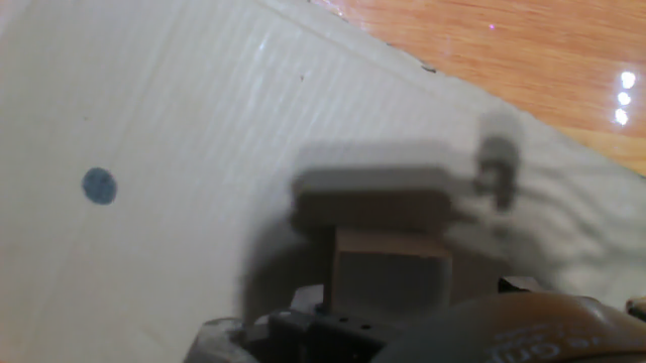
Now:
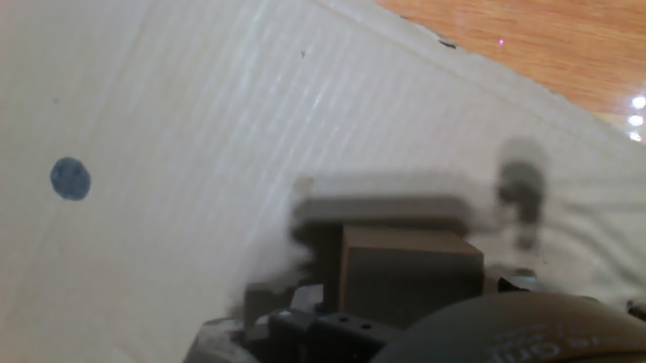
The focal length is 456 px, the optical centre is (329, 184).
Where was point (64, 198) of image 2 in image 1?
[94, 202]
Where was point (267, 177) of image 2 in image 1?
[271, 185]
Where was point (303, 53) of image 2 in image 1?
[302, 76]
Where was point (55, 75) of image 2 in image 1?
[83, 95]
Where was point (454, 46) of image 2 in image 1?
[434, 71]
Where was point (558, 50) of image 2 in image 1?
[526, 73]
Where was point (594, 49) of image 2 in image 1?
[557, 72]
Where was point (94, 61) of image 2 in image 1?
[118, 83]
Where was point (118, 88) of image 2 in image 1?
[140, 107]
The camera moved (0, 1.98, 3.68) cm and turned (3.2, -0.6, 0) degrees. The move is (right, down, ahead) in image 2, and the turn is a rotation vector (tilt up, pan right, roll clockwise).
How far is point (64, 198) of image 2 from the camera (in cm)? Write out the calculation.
Same point in image 1: (94, 202)
Lens distortion: small
Without the rotation = (94, 202) rotated by (-3.2, 0.6, 0) degrees = (99, 227)
Shift in x = 99 − 64 = 35 px
Pixels from centre = 99 − 329 = -230 px
Depth = (focal length × move right − pixels from centre × move ahead) / shift = (456 × 0 − (-230) × 3.68) / 35 = (0 − (-846.4)) / 35 = 846.4 / 35 = 24.2 cm
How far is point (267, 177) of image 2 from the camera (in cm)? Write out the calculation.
Same point in image 1: (271, 185)
Lens distortion: small
Without the rotation = (271, 185) rotated by (-3.2, 0.6, 0) degrees = (276, 210)
Shift in y = 210 − 177 = 33 px
Pixels from centre = 210 − 184 = 26 px
Depth = (focal length × move down − pixels from centre × move ahead) / shift = (456 × 1.98 − 26 × 3.68) / 33 = (902.88 − 95.68) / 33 = 807.2 / 33 = 24.5 cm
